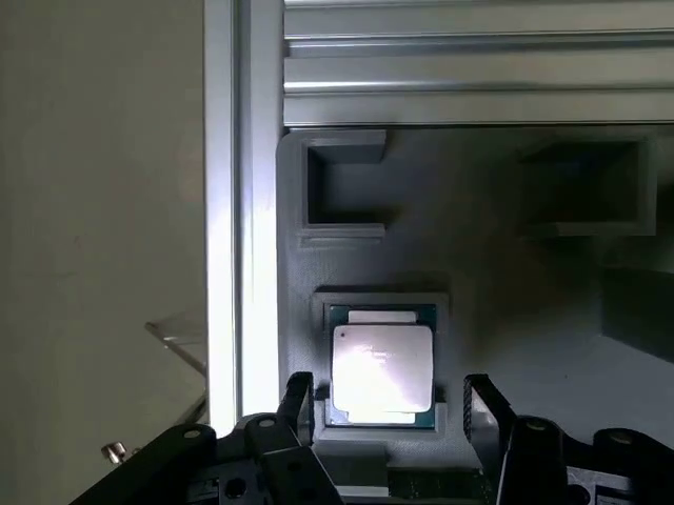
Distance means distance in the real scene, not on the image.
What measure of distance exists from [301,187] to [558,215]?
0.113m

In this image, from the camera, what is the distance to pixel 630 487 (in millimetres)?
82

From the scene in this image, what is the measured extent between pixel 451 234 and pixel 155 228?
3.100ft

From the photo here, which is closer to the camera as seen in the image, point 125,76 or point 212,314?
point 212,314

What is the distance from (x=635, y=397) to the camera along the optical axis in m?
0.181

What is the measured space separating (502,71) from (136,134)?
99.8cm

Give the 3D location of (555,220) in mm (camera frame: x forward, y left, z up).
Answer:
(177, -94, 16)

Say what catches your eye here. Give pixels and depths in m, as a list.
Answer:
- grey holder block [504,317]: 0.181 m
- cpu [381,366]: 0.170 m

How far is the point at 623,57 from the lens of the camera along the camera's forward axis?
179mm

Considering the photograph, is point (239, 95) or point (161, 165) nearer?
point (239, 95)

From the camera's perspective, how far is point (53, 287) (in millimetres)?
1005

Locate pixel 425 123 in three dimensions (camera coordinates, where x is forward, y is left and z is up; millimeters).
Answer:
(184, -40, 59)

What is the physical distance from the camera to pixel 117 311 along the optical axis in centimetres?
99.9

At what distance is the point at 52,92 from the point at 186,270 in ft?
1.784

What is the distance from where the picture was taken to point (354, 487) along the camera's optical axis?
16.4 cm

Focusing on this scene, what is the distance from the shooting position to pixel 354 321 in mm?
173

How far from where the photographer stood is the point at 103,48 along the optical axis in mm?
981
